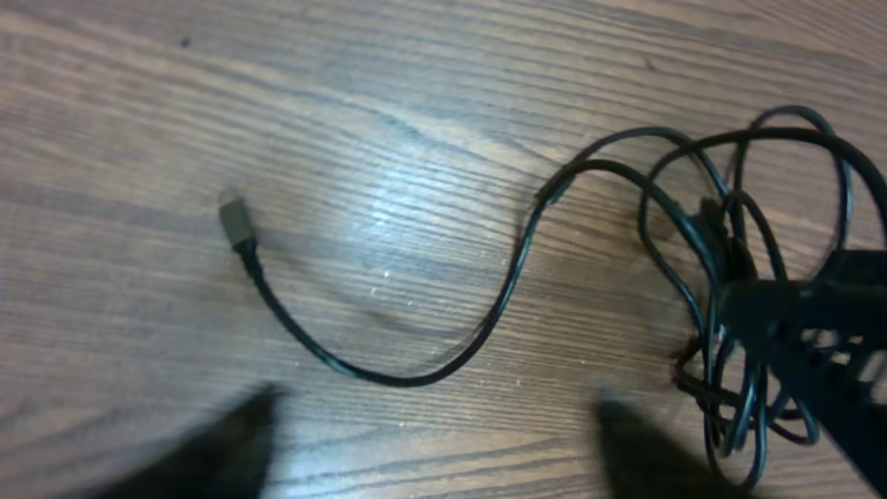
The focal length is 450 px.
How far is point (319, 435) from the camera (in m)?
0.226
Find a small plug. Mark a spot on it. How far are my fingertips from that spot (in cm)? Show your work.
Where the fingertips would meet: at (440, 409), depth ≈ 9.5 cm
Small plug: at (232, 212), depth ≈ 20.6 cm
Ahead = object depth - fingertip depth = 20.6 - 9.5 = 11.1 cm
Right of the fingertips ≈ -9.6 cm
Down from the fingertips ≈ -5.1 cm
Straight-line distance = √(ahead² + right² + down²) = √(11.1² + (-9.6)² + (-5.1)²) = 15.5 cm
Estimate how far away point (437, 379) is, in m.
0.241
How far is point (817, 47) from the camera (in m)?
0.304
